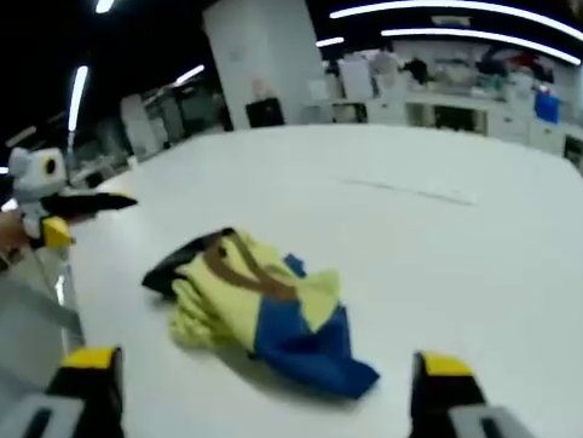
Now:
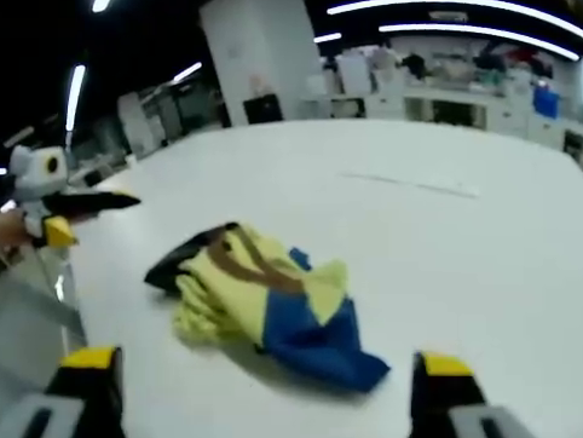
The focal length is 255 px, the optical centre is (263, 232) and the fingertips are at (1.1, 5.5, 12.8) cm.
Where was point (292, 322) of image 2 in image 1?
[284, 328]
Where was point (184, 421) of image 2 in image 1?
[179, 423]
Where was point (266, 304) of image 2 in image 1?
[259, 310]
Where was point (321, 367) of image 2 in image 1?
[312, 373]
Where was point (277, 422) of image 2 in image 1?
[269, 426]
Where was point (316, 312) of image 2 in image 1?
[308, 319]
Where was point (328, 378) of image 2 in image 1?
[318, 384]
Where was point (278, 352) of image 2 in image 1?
[271, 358]
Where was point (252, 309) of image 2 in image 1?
[245, 315]
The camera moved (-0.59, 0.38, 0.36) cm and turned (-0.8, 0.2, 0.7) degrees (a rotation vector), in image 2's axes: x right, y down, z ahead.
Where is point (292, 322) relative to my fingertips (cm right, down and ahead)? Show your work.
In image 1: (284, 328)
Lens distortion: small
Corrected for the turn = (284, 328) rotated by (0.8, -0.2, -0.7) degrees = (284, 324)
Parallax in x = 284 - 292 = -8 px, too small to triangulate
Depth ≈ 20.0 cm
Right of the camera ≈ 2.4 cm
Down from the camera ≈ 7.4 cm
Offset = (right, down, depth) - fingertips = (2.4, 7.4, 20.0) - (1.1, 5.5, 12.8) = (1.3, 1.9, 7.2) cm
Between the fingers? no
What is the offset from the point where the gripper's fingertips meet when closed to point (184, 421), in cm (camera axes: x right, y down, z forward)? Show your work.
In image 1: (179, 423)
Lens distortion: too large to triangulate
Depth ≈ 17.4 cm
Right of the camera ≈ -7.1 cm
Down from the camera ≈ 16.9 cm
Offset = (right, down, depth) - fingertips = (-7.1, 16.9, 17.4) - (1.1, 5.5, 12.8) = (-8.2, 11.4, 4.6) cm
Between the fingers? no
